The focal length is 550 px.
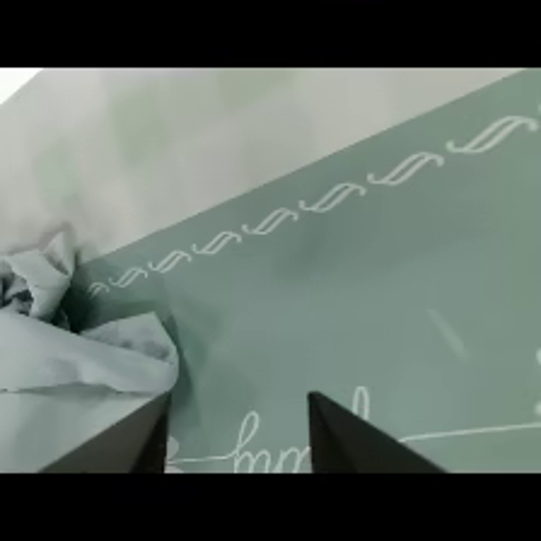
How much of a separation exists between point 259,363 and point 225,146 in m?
0.118

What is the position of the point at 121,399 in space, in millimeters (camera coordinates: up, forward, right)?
(-65, 360, -73)

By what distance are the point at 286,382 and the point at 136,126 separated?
0.566 feet

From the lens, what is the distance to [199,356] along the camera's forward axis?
1.053ft

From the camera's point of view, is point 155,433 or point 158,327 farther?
point 158,327

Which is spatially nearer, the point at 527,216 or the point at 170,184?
the point at 527,216

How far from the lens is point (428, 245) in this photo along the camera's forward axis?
241 millimetres

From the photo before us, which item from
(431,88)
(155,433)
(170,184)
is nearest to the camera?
(155,433)

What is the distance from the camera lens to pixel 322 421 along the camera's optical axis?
0.568ft

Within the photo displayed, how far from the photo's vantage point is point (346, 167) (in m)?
0.258

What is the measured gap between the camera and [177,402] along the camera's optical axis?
0.335 m

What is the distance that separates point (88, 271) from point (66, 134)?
0.090 m

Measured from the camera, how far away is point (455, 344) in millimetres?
240

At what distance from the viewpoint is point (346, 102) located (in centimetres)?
25.5

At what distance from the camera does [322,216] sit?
10.54 inches

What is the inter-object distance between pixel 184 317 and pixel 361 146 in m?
0.138

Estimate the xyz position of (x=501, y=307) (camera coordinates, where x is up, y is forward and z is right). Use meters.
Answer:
(-0.003, 0.228, 0.109)

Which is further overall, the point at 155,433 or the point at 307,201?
the point at 307,201

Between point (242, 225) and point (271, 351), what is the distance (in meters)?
0.068

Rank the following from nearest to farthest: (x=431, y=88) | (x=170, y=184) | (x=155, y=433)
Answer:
(x=155, y=433)
(x=431, y=88)
(x=170, y=184)

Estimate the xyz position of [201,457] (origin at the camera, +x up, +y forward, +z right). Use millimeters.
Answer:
(-94, 330, -20)

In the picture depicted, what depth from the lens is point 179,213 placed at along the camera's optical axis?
0.316m

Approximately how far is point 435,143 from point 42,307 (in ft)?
0.865
